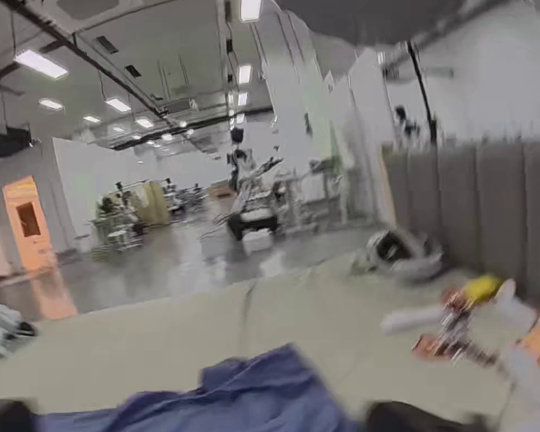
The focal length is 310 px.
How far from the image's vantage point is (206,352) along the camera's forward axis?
658 mm

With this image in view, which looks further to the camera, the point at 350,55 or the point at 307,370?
the point at 350,55

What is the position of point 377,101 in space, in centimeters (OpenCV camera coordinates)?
(103.0, -106.6, 277.2)

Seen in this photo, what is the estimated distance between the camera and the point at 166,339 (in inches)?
29.78

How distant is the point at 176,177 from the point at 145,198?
0.93 metres

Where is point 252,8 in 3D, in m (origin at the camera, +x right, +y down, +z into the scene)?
(-0.089, -3.252, 4.323)

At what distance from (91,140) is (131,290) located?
598.2cm

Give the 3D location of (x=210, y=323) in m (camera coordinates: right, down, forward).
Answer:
(-0.156, 0.292, 0.811)

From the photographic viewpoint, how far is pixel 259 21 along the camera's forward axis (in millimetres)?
6027

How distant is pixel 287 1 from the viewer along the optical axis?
1.07 metres

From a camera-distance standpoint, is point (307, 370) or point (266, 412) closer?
point (266, 412)

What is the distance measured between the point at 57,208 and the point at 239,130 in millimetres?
4961

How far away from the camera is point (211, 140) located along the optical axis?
7.92 metres

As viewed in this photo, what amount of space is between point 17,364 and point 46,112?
26.840 feet

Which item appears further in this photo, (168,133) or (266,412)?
(168,133)

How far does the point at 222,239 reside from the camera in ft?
15.95

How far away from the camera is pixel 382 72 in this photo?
2514mm

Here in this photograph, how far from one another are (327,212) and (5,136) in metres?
6.96

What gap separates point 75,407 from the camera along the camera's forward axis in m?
0.47

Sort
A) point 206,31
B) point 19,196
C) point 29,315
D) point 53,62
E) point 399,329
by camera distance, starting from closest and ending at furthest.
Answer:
1. point 399,329
2. point 29,315
3. point 53,62
4. point 19,196
5. point 206,31

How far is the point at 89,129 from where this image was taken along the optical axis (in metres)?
7.23

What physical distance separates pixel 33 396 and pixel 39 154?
25.196ft

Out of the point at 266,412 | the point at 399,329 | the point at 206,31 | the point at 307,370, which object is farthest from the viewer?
the point at 206,31
